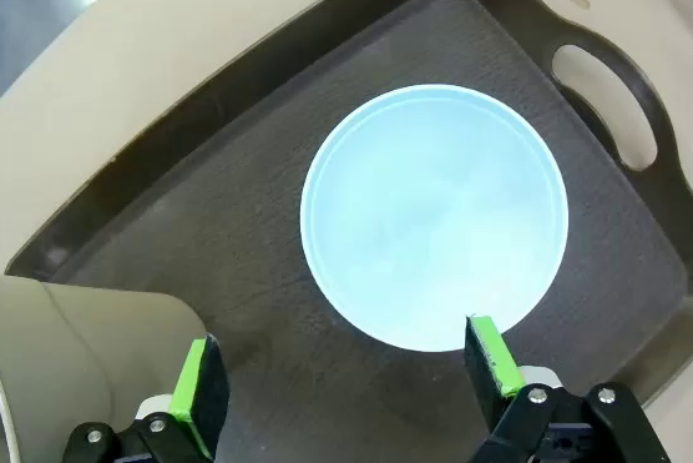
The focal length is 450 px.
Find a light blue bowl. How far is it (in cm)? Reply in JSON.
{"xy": [435, 216], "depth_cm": 18.7}
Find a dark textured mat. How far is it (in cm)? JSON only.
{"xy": [229, 235], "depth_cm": 24.2}
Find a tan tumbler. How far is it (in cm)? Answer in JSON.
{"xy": [80, 360], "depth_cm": 11.5}
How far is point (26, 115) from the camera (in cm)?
27.0
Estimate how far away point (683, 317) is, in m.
0.22
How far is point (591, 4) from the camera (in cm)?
26.1
